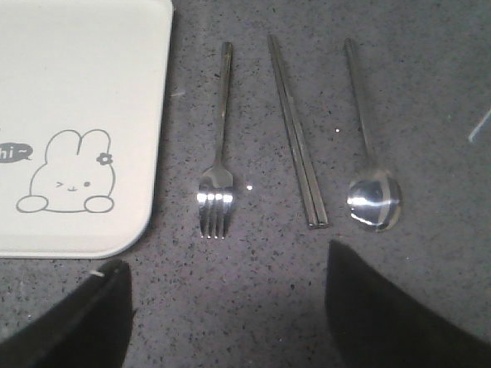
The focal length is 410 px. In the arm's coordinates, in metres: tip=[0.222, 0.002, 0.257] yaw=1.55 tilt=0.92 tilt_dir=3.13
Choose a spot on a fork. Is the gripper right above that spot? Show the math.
Fork: pixel (215, 183)
Where the gripper would land: (235, 361)
Gap right in the image ≈ -0.012 m
Gap up in the image ≈ 0.116 m
Image right, in the arm's axes = (cos(yaw), sin(yaw)) = (cos(1.55), sin(1.55)) = (0.021, 1.000)
Image up, in the arm's axes = (-sin(yaw), cos(yaw)) = (-1.000, 0.021)
Move = gap right × image right + gap up × image up = -0.012 × (0.021, 1.000) + 0.116 × (-1.000, 0.021) = (-0.116, -0.010) m
Target = tip + move = (0.222, 0.002) + (-0.116, -0.010) = (0.106, -0.008) m
Distance to move = √((-0.116)² + (-0.010)²) = 0.116 m
Lined up (within 0.02 m)? 0.116 ≥ 0.02, so no
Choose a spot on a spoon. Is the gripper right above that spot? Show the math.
Spoon: pixel (373, 193)
Where the gripper would land: (235, 361)
Gap right in the image ≈ 0.101 m
Gap up in the image ≈ 0.108 m
Image right, in the arm's axes = (cos(yaw), sin(yaw)) = (cos(1.55), sin(1.55)) = (0.021, 1.000)
Image up, in the arm's axes = (-sin(yaw), cos(yaw)) = (-1.000, 0.021)
Move = gap right × image right + gap up × image up = 0.101 × (0.021, 1.000) + 0.108 × (-1.000, 0.021) = (-0.106, 0.103) m
Target = tip + move = (0.222, 0.002) + (-0.106, 0.103) = (0.116, 0.105) m
Distance to move = √((-0.106)² + 0.103²) = 0.148 m
Lined up (within 0.02 m)? 0.148 ≥ 0.02, so no
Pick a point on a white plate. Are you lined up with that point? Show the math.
White plate: pixel (64, 62)
Where the gripper would land: (235, 361)
Gap right in the image ≈ -0.143 m
Gap up in the image ≈ 0.237 m
Image right, in the arm's axes = (cos(yaw), sin(yaw)) = (cos(1.55), sin(1.55)) = (0.021, 1.000)
Image up, in the arm's axes = (-sin(yaw), cos(yaw)) = (-1.000, 0.021)
Move = gap right × image right + gap up × image up = -0.143 × (0.021, 1.000) + 0.237 × (-1.000, 0.021) = (-0.240, -0.138) m
Target = tip + move = (0.222, 0.002) + (-0.240, -0.138) = (-0.018, -0.136) m
Distance to move = √((-0.240)² + (-0.138)²) = 0.277 m
Lined up (within 0.02 m)? 0.277 ≥ 0.02, so no
